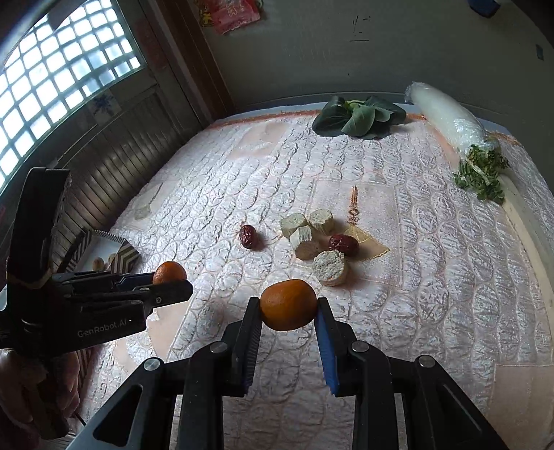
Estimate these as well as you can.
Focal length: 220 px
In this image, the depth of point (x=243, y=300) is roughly 0.20 m.
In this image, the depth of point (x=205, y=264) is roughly 0.25 m.
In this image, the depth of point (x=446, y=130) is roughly 0.24 m.
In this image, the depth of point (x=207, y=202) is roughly 0.33 m.
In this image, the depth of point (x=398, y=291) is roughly 0.16 m.
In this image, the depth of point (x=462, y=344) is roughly 0.11 m.
